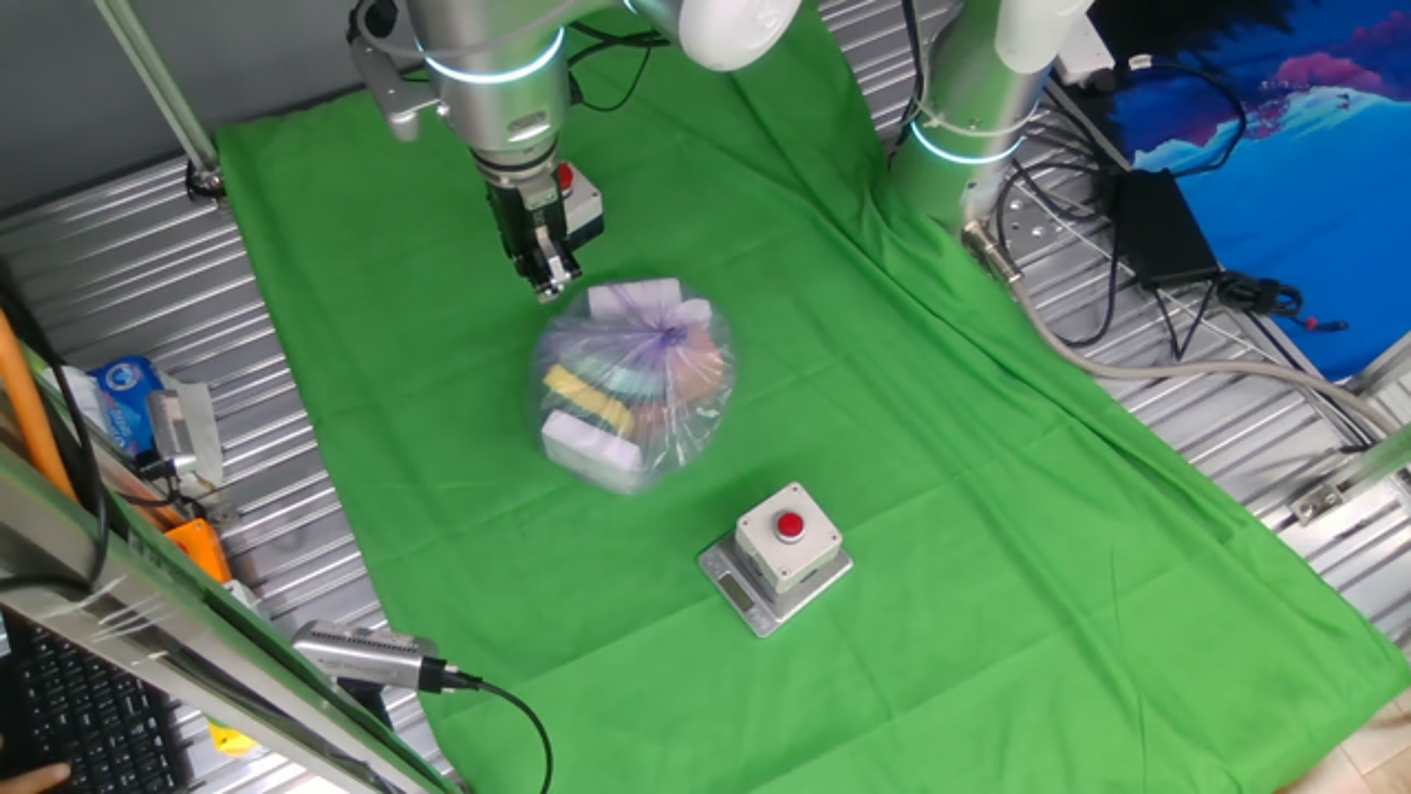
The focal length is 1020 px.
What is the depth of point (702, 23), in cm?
61.7
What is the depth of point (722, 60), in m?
0.644
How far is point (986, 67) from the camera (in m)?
0.967
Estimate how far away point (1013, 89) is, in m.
0.987
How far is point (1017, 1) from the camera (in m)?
0.877
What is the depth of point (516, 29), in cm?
64.9
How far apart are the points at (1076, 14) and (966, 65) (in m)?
0.106
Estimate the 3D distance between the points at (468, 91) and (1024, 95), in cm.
57.3
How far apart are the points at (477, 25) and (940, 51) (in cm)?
53.9
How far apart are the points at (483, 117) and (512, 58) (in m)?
0.058
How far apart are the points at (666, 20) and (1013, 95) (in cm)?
48.8
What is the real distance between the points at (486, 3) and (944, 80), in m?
0.544
